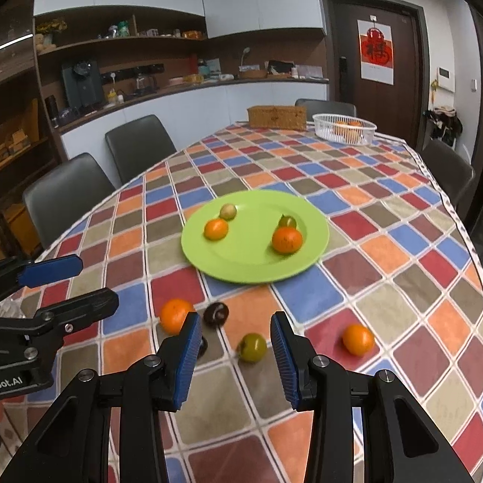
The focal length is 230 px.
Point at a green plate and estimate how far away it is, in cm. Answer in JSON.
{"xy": [251, 264], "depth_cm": 30.2}
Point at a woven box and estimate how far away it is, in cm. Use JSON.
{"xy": [276, 117], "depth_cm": 84.2}
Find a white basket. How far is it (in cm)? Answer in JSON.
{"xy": [344, 128], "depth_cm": 65.5}
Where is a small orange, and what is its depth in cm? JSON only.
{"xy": [358, 339], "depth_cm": 18.7}
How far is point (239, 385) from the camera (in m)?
0.194
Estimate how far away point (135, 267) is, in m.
0.330
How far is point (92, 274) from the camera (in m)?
0.330
